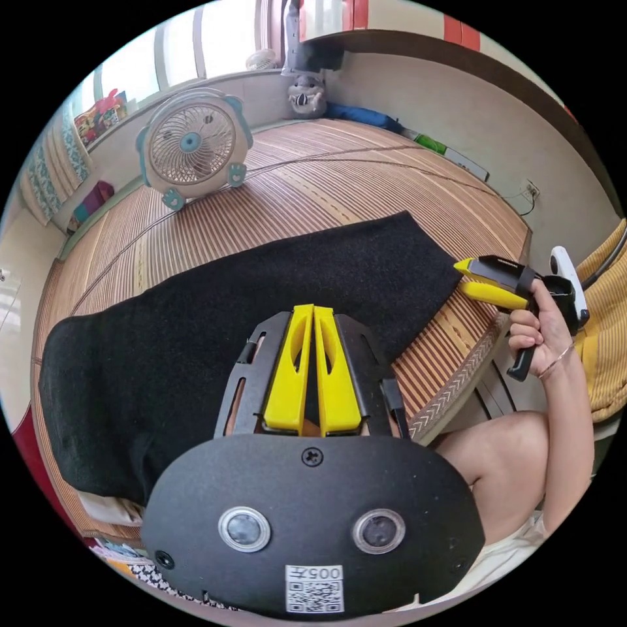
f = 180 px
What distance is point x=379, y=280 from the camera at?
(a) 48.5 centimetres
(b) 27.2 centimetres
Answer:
(b)
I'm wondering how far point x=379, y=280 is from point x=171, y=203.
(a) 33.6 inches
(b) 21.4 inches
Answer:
(b)
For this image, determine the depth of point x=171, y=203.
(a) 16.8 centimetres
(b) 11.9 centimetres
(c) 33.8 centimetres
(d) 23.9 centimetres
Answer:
(c)
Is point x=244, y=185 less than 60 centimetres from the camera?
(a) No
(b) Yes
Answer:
(b)
